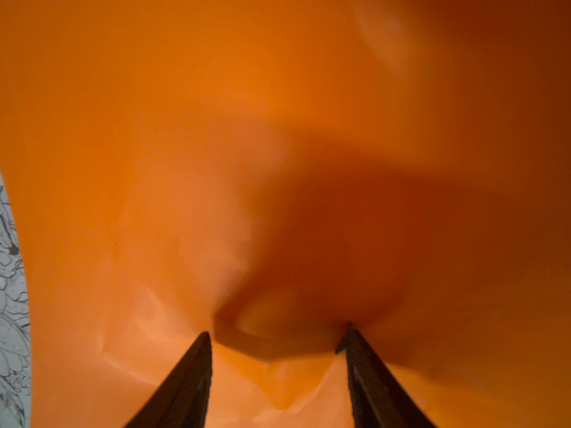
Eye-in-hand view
Find which of pixel (237, 324) and pixel (372, 353) lies farther from the camera. Reply in plain English.
=> Pixel (237, 324) is further.
Which of pixel (167, 63) and pixel (405, 353) is at the greater distance from the camera? Reply in plain English.
=> Pixel (405, 353).
How far does pixel (222, 352) lie from the point of view of this shot? Reply in plain English.
=> Depth: 11.5 cm.
Would you say pixel (307, 333) lies more than 24 cm from where the camera is?
=> no
Please determine how far apart pixel (405, 353) and pixel (167, 63) are. Reply in plain English.
=> That's roughly 13.0 cm.
Is the separation between pixel (10, 258) and the camera under 30 cm?
=> yes
